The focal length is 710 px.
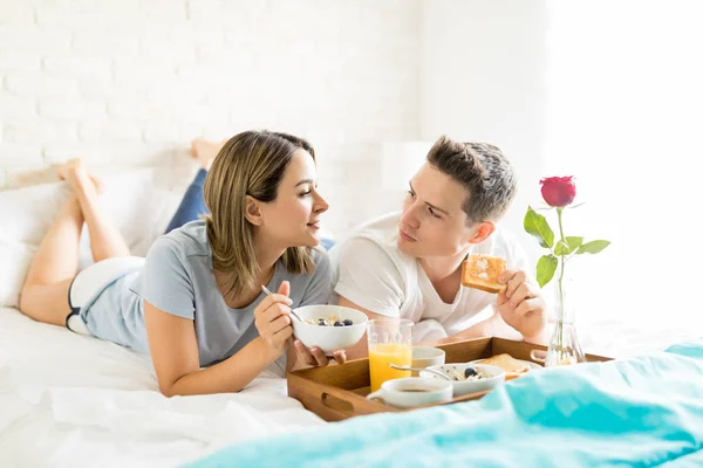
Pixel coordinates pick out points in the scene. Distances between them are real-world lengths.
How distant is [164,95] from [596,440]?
267cm

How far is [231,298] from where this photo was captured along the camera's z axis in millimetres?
1782

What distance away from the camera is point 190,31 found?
10.9 ft

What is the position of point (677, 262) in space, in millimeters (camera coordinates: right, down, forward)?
(1414, 124, 3061)

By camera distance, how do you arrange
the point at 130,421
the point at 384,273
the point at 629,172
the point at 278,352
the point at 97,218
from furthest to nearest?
the point at 629,172
the point at 97,218
the point at 384,273
the point at 278,352
the point at 130,421

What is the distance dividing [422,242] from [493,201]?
24 cm

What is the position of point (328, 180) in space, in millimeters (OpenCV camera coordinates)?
(-123, -286, 3795)

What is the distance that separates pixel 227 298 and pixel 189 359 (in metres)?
0.22

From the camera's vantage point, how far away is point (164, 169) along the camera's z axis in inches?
128

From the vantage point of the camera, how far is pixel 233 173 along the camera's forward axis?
5.75 ft

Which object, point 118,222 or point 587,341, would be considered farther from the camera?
point 118,222

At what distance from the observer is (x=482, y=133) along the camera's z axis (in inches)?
152

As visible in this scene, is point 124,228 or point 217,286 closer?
point 217,286

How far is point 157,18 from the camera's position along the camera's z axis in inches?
127

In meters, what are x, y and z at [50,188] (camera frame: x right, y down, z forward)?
(-1.20, -0.18, 2.82)

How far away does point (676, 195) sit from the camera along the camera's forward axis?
304 centimetres

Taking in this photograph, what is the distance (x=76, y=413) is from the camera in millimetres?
1338

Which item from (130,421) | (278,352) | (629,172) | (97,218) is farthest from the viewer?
(629,172)

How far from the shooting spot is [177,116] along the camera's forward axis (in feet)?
10.8

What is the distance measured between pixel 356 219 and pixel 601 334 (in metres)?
2.00

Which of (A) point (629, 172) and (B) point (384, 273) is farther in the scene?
(A) point (629, 172)

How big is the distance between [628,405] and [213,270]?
101 cm

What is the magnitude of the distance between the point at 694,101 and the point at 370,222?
1.69m
